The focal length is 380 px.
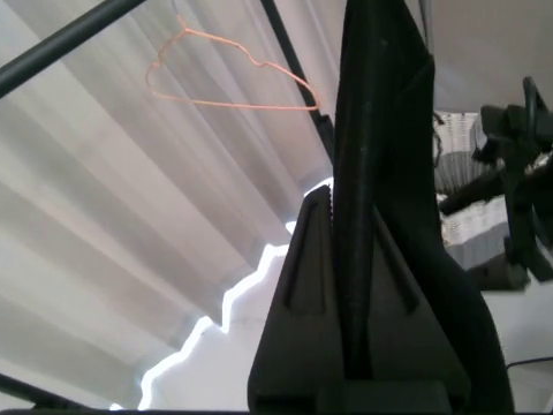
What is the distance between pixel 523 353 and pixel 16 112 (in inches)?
56.71

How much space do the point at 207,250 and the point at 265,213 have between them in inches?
10.29

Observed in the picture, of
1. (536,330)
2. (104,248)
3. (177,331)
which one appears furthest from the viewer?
(177,331)

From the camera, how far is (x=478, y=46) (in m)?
1.46

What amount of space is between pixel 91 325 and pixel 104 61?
79.8 cm

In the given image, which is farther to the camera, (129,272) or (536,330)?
(129,272)

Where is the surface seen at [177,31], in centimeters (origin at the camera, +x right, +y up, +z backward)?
(-28.1, 50.6, -109.8)

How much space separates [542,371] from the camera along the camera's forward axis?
0.74 meters

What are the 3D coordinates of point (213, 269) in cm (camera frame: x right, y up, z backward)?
(-23.9, -23.7, -146.5)

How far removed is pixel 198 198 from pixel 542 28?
134.8cm

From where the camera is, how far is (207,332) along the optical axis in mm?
1471

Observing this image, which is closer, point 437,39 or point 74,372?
point 74,372

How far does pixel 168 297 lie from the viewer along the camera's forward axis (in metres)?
1.38

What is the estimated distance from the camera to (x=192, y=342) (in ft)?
4.79

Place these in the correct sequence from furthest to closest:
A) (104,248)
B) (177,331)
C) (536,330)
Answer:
(177,331) > (104,248) > (536,330)

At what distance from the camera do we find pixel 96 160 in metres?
1.08

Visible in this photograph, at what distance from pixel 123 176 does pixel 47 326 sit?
49.1 cm

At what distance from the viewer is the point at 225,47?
1199 millimetres

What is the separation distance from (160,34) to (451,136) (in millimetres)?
886

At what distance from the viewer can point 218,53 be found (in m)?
1.19

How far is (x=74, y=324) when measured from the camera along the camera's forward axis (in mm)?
1190

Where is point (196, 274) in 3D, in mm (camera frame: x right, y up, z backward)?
(-295, -251, -1423)

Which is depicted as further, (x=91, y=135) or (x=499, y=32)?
(x=499, y=32)
